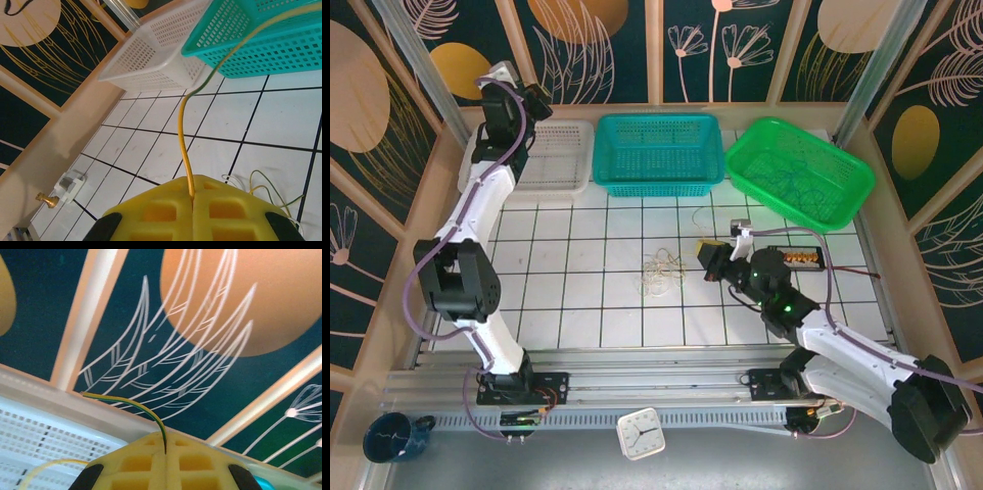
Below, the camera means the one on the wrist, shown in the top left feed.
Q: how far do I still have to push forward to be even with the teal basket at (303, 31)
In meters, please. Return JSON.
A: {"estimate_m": 0.220}
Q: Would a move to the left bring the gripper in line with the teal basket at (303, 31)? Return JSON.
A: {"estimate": false}
